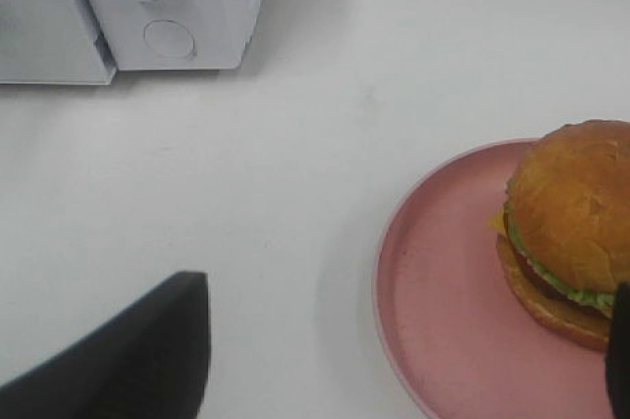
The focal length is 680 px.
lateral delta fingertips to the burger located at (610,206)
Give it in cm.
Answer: It comes to 9.5 centimeters to the right.
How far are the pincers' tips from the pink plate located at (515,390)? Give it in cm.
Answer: Approximately 25.9 centimeters.
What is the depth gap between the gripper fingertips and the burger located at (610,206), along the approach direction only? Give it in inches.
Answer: That'd be 7.4 inches.
